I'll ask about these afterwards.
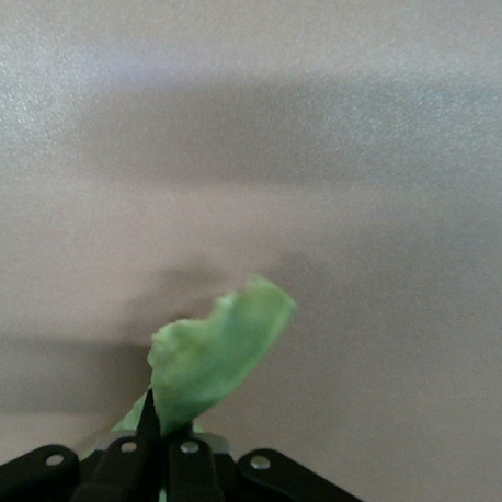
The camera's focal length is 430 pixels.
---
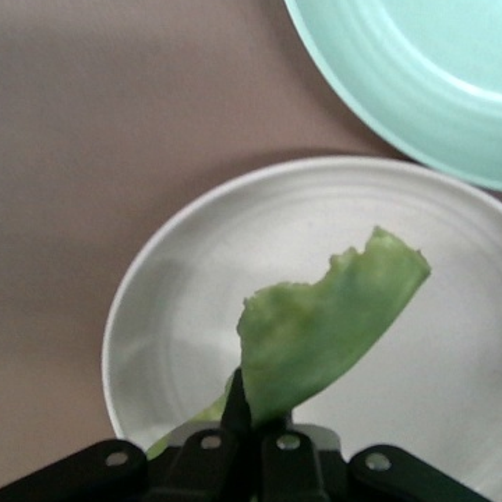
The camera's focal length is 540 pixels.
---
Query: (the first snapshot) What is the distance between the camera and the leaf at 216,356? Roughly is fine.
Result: Around 138 mm
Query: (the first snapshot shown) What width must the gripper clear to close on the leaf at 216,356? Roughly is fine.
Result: Around 26 mm
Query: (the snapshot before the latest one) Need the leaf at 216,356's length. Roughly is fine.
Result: Around 57 mm
